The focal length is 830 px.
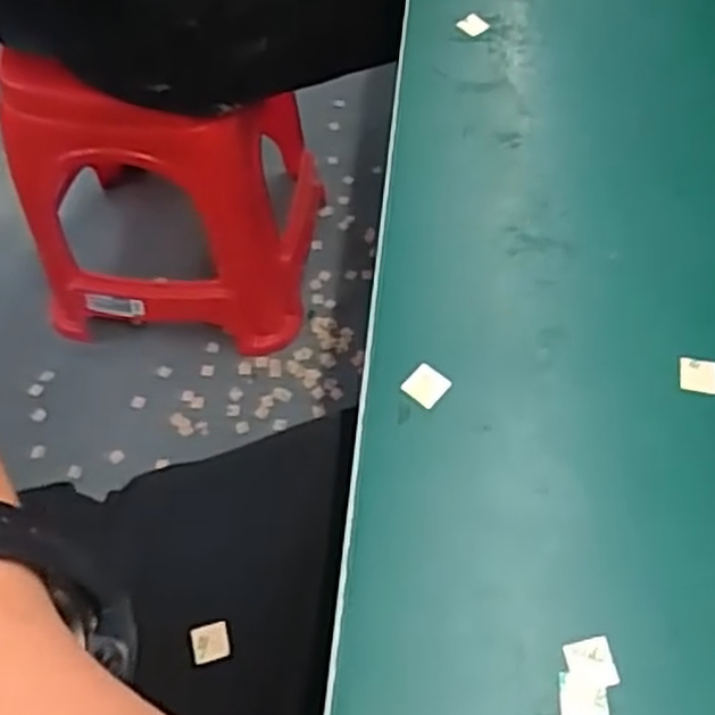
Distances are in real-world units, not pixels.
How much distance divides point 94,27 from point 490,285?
1.760 ft

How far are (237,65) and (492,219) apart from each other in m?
0.51

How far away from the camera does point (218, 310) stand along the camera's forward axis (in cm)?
114.0

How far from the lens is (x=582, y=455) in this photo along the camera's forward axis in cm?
32.9

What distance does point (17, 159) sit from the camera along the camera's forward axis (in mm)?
987

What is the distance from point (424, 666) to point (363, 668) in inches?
0.81

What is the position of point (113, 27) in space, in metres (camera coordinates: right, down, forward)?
(-0.214, -0.291, 0.734)

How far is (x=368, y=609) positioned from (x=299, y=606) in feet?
0.26

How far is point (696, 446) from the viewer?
32.8cm

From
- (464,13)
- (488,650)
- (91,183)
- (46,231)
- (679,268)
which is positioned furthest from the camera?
(91,183)

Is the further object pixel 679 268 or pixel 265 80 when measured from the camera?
pixel 265 80

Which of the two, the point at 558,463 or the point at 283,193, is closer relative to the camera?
the point at 558,463

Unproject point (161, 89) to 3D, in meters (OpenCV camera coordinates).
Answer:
(-0.191, -0.264, 0.819)

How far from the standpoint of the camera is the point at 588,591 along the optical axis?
30.2 centimetres

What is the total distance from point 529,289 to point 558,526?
4.33 inches

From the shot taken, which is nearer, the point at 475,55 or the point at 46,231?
the point at 475,55

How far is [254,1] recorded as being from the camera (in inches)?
28.74

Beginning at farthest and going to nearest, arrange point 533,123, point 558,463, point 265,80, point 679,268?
point 265,80 > point 533,123 > point 679,268 > point 558,463

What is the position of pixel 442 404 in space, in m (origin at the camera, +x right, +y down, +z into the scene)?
(0.036, 0.019, 0.344)

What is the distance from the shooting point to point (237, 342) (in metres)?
1.20

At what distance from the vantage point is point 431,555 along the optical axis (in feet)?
1.03

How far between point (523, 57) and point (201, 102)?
470mm

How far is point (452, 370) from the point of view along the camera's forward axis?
35.0 cm
